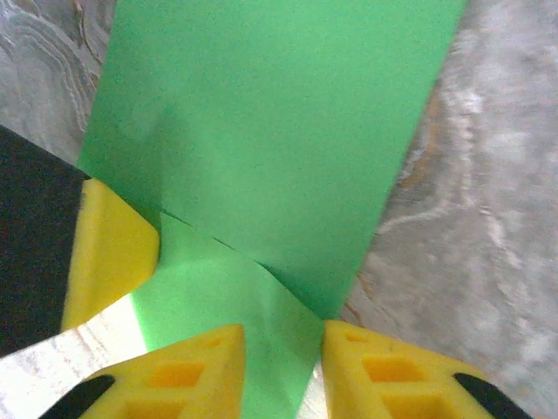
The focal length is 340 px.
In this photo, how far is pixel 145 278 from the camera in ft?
0.34

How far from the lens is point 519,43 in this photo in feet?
0.27

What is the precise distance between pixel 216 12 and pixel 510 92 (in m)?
0.08

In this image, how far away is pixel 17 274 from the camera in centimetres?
6.9

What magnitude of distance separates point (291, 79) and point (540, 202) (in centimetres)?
7.2

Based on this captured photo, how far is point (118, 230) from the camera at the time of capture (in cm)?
8.8

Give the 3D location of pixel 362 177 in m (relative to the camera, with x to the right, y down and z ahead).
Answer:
(0.023, -0.009, 0.095)

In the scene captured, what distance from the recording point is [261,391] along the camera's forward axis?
0.355 ft

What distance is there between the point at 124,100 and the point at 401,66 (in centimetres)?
8.7

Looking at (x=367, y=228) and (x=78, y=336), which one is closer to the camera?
(x=367, y=228)

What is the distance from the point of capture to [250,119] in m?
0.10

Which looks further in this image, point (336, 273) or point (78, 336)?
point (78, 336)

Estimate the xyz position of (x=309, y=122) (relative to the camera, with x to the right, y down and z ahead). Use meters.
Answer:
(0.008, -0.025, 0.097)

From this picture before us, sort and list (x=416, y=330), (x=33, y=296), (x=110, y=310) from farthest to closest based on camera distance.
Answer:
(x=110, y=310), (x=416, y=330), (x=33, y=296)

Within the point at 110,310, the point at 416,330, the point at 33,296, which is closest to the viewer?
the point at 33,296

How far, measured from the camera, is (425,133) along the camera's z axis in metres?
0.09

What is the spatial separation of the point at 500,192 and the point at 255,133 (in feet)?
0.22

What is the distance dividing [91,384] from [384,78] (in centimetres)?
9.6

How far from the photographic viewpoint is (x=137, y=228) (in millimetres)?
98

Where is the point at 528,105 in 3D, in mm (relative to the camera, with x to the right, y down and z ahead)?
(61, -26, 83)

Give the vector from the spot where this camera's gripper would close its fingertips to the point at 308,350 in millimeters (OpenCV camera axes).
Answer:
(7, 7, 9)

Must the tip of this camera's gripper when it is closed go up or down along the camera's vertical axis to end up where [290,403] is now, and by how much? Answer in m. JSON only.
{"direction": "down", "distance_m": 0.026}

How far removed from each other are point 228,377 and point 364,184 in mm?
59

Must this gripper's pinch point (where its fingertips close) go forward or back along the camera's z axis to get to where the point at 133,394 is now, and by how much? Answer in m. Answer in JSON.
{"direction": "back", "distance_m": 0.035}

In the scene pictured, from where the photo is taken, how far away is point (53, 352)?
0.432 ft

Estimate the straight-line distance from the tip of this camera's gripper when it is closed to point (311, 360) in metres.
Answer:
0.02
